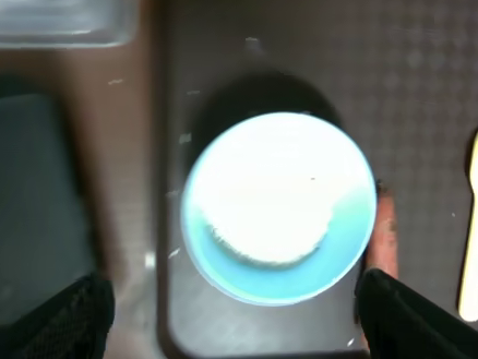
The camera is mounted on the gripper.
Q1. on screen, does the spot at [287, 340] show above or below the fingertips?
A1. below

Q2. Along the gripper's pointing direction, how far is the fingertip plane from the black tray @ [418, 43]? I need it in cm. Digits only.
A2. 21

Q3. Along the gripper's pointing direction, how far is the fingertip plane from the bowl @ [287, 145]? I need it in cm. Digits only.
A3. 16

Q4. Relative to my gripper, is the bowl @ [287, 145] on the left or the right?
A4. right

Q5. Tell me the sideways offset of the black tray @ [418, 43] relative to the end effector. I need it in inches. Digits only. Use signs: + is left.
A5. -6

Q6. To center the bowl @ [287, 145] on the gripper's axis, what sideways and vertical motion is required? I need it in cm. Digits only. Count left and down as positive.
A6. (-4, 3)

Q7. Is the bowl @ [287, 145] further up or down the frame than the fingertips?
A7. up

